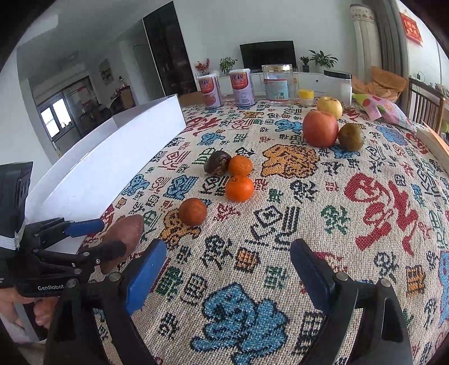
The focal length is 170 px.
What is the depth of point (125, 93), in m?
3.164
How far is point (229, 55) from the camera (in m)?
2.247
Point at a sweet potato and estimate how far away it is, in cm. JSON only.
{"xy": [123, 238], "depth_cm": 16.1}
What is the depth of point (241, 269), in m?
0.144
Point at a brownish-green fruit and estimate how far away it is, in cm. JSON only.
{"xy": [350, 136], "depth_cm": 21.3}
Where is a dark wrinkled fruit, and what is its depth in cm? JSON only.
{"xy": [216, 162], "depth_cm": 23.1}
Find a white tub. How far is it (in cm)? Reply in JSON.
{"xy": [338, 85], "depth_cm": 32.1}
